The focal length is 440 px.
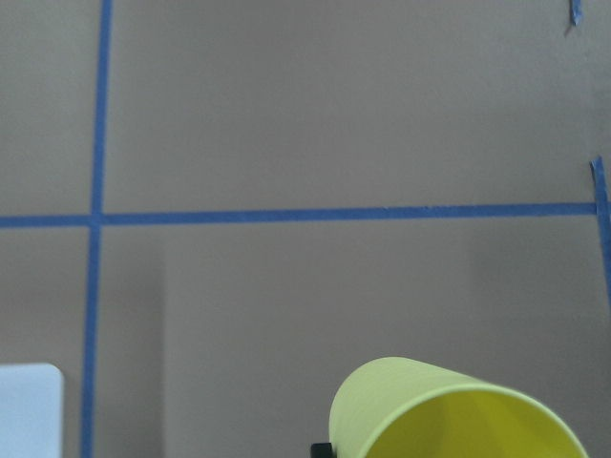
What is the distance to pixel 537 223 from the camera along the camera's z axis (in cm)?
34.5

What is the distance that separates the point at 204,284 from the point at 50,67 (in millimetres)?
236

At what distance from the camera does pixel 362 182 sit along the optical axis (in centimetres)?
35.6

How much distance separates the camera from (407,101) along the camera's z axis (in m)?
0.365

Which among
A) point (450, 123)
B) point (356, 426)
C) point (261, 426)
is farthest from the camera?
point (450, 123)

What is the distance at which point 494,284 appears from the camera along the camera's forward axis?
339 mm

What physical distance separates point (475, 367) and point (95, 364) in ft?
0.946

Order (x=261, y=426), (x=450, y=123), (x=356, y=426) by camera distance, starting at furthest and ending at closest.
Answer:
(x=450, y=123)
(x=261, y=426)
(x=356, y=426)

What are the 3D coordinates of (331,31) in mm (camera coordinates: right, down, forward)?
(22, -170, 378)

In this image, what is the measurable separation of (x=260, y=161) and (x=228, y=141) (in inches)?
1.25

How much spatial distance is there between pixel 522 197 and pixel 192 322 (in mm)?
276

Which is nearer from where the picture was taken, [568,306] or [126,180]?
[568,306]

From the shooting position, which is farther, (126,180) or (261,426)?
(126,180)

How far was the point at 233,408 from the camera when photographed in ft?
1.091

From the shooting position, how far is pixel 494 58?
368 millimetres

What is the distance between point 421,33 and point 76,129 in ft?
0.989

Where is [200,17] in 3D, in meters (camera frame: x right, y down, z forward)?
(-0.091, -0.186, 0.385)

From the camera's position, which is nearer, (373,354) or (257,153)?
(373,354)

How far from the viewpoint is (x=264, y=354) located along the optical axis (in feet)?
1.109

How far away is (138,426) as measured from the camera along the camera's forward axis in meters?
0.334

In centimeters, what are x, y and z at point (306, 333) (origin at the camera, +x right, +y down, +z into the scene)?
(0.1, 7.8, 33.9)

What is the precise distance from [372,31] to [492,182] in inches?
6.34

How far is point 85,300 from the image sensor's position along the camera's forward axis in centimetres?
35.0
